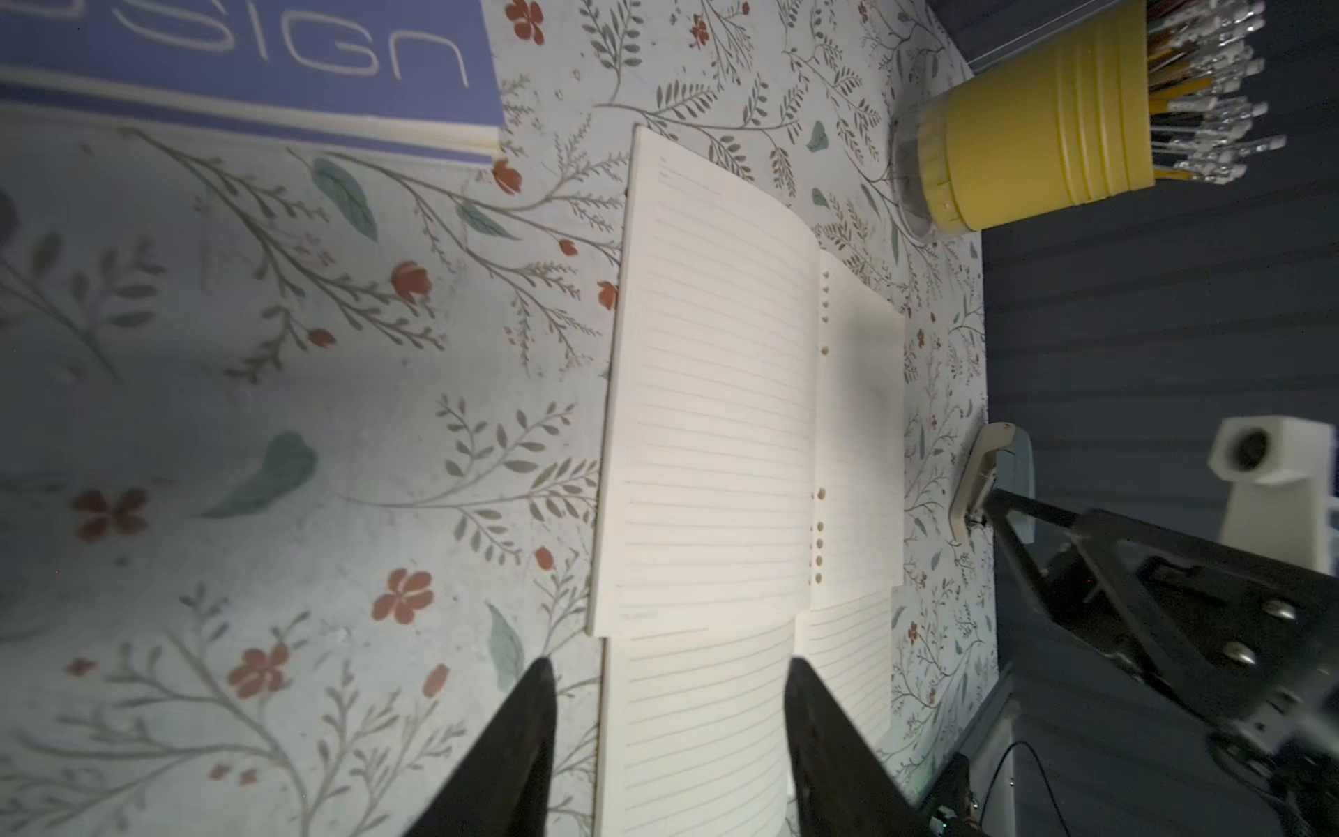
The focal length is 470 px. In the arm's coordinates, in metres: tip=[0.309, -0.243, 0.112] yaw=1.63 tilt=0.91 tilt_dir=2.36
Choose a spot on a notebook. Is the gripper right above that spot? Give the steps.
Notebook: at (360, 77)
Spot straight below the gripper: (480, 591)
Offset right in the picture ≈ -0.047 m
Offset up in the picture ≈ 0.141 m
Picture right, in the arm's axes = (cos(yaw), sin(yaw)) = (cos(1.63), sin(1.63)) = (-0.059, 0.998)
Picture up, in the arm's axes = (-sin(yaw), cos(yaw)) = (-0.998, -0.059)
Move = offset right × picture right + offset up × picture up = -0.047 × (-0.059, 0.998) + 0.141 × (-0.998, -0.059) = (-0.138, -0.055) m
Target = tip + move = (0.309, -0.243) + (-0.138, -0.055) = (0.171, -0.298) m
Distance to move = √((-0.138)² + (-0.055)²) = 0.149 m
Lined up (within 0.02 m)? 0.149 ≥ 0.02, so no
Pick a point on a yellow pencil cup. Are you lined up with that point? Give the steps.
Yellow pencil cup: at (1029, 141)
Spot straight below the gripper: (480, 591)
Offset right in the picture ≈ 0.333 m
Offset up in the picture ≈ 0.253 m
Picture right, in the arm's axes = (cos(yaw), sin(yaw)) = (cos(1.63), sin(1.63)) = (-0.059, 0.998)
Picture up, in the arm's axes = (-sin(yaw), cos(yaw)) = (-0.998, -0.059)
Move = offset right × picture right + offset up × picture up = 0.333 × (-0.059, 0.998) + 0.253 × (-0.998, -0.059) = (-0.272, 0.317) m
Target = tip + move = (0.309, -0.243) + (-0.272, 0.317) = (0.037, 0.074) m
Distance to move = √((-0.272)² + 0.317²) = 0.418 m
Lined up (within 0.02 m)? 0.418 ≥ 0.02, so no
